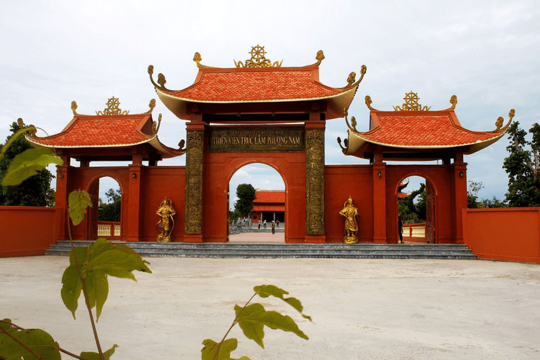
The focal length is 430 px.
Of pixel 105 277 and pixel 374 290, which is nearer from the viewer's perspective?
pixel 105 277

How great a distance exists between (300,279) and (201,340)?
3.47 m

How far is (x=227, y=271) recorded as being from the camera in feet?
25.8

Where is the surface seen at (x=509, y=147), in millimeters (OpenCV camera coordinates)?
(11206, -1517, 20078)

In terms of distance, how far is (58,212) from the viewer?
12.7m

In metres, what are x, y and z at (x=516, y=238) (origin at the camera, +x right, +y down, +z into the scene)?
(5.82, 1.39, 10.12)

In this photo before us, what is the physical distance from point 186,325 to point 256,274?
3634 mm

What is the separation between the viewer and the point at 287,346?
324 cm

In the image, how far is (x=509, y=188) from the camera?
768 inches

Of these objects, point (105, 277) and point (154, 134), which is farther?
point (154, 134)

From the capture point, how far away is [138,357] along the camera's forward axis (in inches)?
115

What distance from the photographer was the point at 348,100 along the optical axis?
41.6 ft

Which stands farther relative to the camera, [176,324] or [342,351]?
[176,324]

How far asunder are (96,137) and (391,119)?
9.24 meters

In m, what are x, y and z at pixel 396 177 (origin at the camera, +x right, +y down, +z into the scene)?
(3.68, -0.08, 12.47)

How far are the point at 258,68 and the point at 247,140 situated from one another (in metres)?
2.55

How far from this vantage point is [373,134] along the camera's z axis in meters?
12.5

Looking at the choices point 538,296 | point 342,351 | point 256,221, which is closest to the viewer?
point 342,351

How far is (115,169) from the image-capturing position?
527 inches

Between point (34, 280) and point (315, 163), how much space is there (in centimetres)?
769

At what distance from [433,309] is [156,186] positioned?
33.1 ft

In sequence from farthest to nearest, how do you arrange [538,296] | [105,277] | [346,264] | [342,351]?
1. [346,264]
2. [538,296]
3. [342,351]
4. [105,277]

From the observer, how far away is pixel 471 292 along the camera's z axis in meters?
5.64
